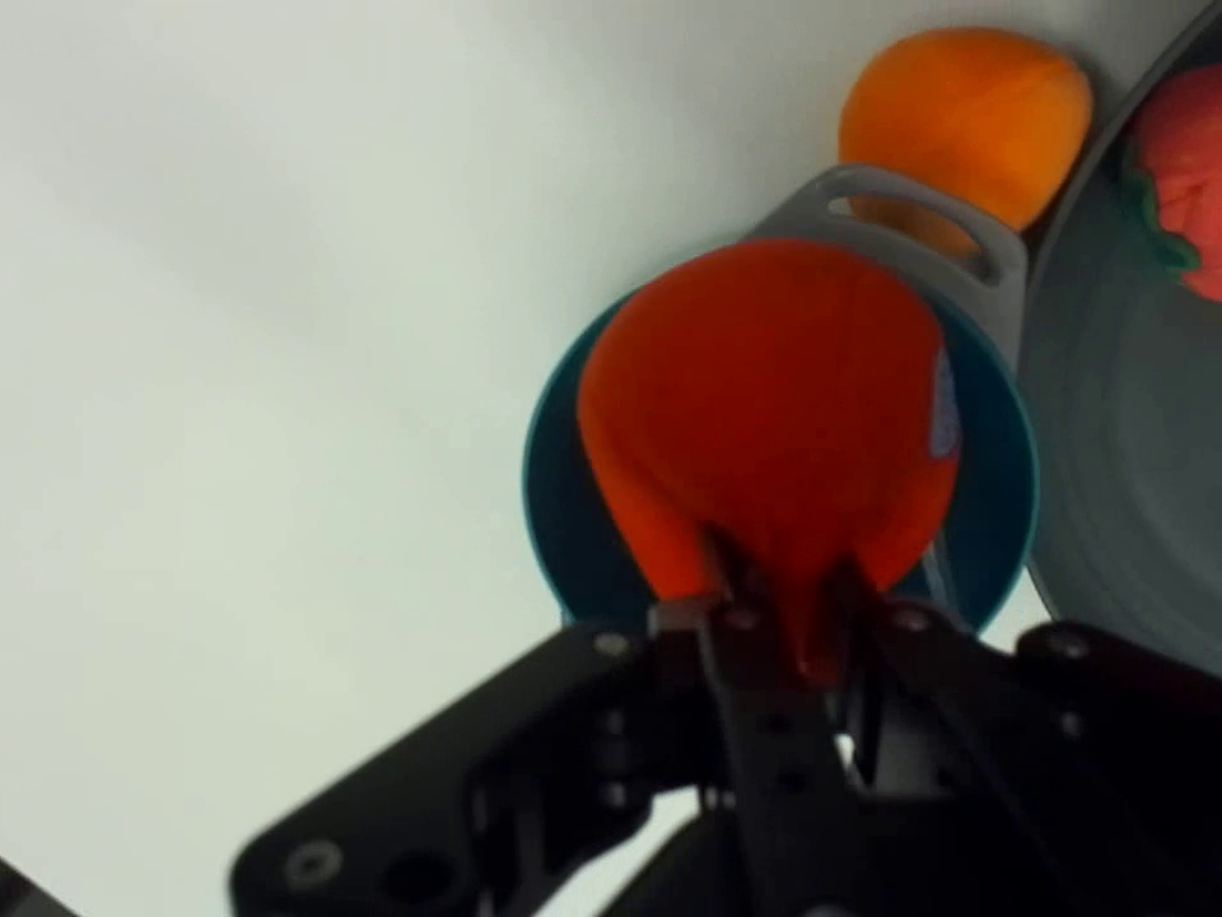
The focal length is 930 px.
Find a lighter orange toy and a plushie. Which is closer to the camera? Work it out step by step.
Lighter orange toy: at (966, 120), depth: about 21.4 cm
Plushie: at (770, 381), depth: about 15.3 cm
Comparison: 15.3 < 21.4
Answer: plushie
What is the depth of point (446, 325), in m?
0.292
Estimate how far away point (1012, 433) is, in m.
0.203
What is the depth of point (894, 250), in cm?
19.0
